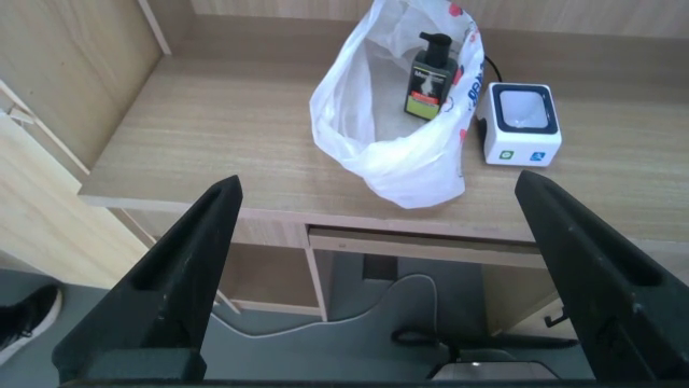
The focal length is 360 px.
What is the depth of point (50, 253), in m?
0.870
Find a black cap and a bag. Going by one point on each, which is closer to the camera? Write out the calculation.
Black cap: at (438, 39), depth ≈ 48.3 cm
Bag: at (398, 149), depth ≈ 42.2 cm
Compare the depths: 42.2 < 48.3
Answer: bag
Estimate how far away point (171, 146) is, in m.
0.549
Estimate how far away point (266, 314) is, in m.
1.109
